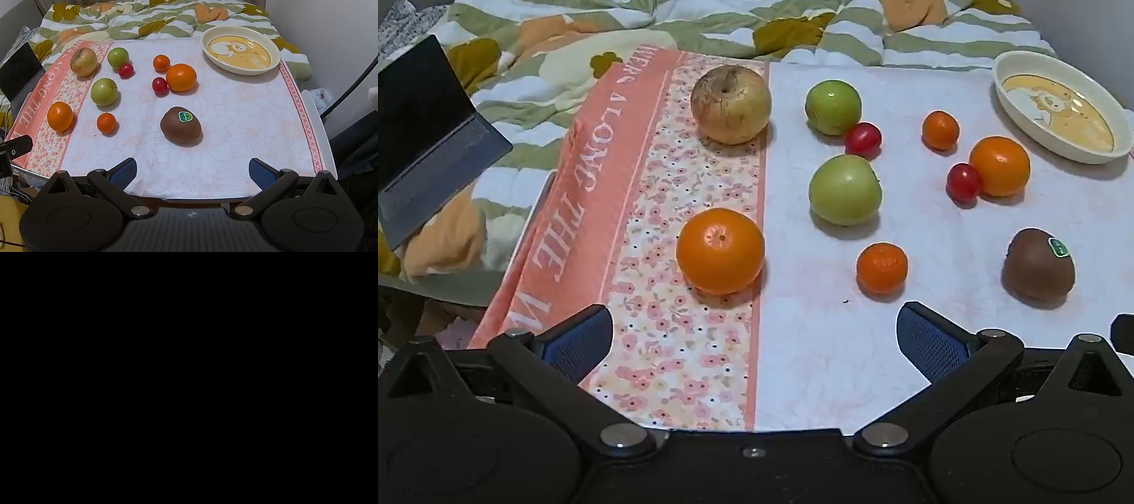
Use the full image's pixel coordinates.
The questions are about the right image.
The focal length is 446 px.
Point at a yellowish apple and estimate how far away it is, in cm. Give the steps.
Pixel: (731, 104)
Opposite edges: (690, 105), (771, 105)
Apparent span = 771 - 690 = 81 px
Real span ~ 7.0 cm
Depth = focal length * real span / apparent span = 446 * 7.0 / 81 = 38.5 cm
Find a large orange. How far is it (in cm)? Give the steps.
Pixel: (720, 251)
Opposite edges: (720, 207), (720, 297)
Apparent span = 297 - 207 = 90 px
Real span ~ 5.9 cm
Depth = focal length * real span / apparent span = 446 * 5.9 / 90 = 29.2 cm
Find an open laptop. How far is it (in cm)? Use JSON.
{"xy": [416, 144], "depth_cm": 69.8}
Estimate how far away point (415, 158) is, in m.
0.700
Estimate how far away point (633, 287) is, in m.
0.310
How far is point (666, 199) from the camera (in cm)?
36.4
